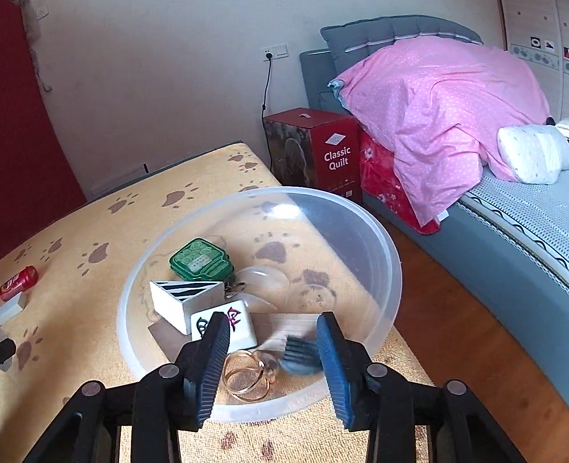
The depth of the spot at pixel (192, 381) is 7.3 cm.
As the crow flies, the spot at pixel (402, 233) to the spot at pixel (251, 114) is 110.2 cm.
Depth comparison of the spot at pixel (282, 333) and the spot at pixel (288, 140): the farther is the spot at pixel (288, 140).
